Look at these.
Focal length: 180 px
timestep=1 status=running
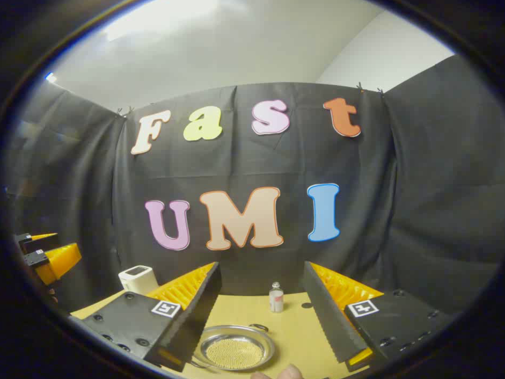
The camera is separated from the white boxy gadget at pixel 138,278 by 615 millimeters.
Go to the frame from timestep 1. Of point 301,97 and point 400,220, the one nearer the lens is point 400,220.
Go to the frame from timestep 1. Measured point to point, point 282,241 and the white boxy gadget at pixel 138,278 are 784 millimeters apart.
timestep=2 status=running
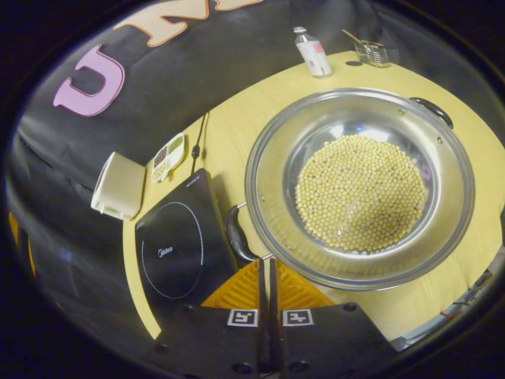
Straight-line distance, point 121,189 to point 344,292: 602 millimeters.
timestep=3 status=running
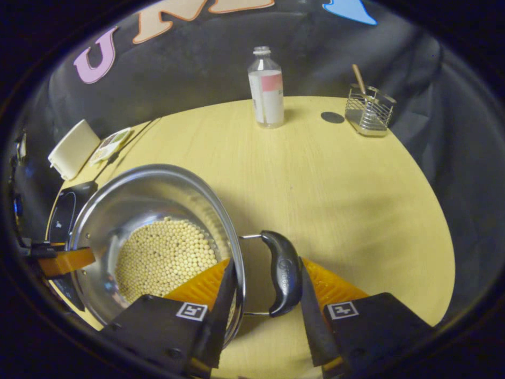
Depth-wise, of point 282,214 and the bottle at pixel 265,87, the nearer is point 282,214.
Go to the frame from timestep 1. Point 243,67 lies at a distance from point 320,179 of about 1915 millimeters.
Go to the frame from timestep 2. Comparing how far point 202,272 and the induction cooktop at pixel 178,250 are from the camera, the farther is the induction cooktop at pixel 178,250.
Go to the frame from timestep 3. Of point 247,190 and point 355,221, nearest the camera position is point 355,221.
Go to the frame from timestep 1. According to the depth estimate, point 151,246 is 805 millimeters from the camera.
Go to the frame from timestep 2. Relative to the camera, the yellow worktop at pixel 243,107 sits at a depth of 432 millimeters.
